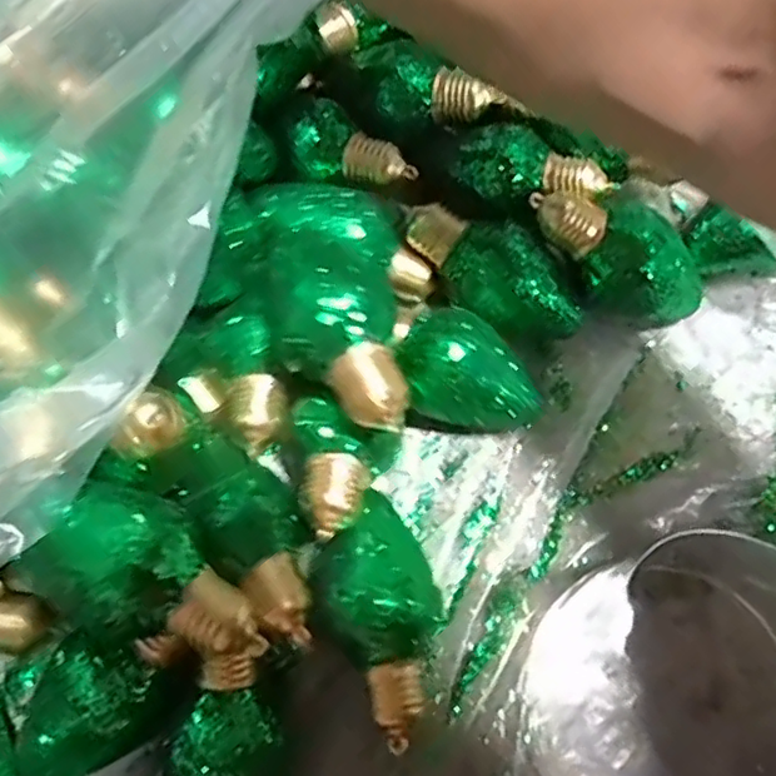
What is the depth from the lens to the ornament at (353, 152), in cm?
35.8
